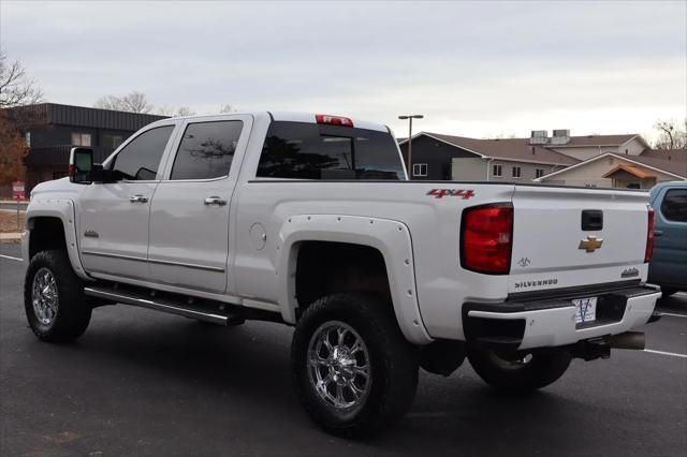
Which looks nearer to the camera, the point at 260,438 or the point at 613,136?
the point at 260,438

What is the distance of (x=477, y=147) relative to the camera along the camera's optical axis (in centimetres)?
5559

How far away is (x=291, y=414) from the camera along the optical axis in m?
5.25

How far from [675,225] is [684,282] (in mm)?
803

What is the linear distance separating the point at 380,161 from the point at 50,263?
3.35 metres

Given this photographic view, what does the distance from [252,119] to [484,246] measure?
248 cm

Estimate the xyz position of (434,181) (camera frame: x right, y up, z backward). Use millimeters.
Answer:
(524, 270, -4301)

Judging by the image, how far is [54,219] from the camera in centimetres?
754

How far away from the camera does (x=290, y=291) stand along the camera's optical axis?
16.6ft

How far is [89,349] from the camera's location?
23.5 feet

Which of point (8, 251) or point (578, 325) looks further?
point (8, 251)

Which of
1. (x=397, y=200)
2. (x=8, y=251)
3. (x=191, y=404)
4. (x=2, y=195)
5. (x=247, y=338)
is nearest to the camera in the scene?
(x=397, y=200)

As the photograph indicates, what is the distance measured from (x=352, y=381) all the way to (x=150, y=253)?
2.31 meters

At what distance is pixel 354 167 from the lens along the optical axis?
636 cm

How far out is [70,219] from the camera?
7.06 meters

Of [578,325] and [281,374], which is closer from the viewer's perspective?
[578,325]

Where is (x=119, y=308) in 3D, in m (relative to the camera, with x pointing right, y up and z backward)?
(-2.88, -1.03, -9.58)

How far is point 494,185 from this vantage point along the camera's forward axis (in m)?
4.08

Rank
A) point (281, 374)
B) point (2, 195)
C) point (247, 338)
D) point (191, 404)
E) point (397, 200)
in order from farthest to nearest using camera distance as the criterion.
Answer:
point (2, 195), point (247, 338), point (281, 374), point (191, 404), point (397, 200)

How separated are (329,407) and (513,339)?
141 cm

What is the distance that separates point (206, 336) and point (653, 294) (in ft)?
15.3

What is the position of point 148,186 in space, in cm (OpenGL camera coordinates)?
(-165, 36, -632)

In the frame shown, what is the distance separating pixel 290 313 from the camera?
5121mm
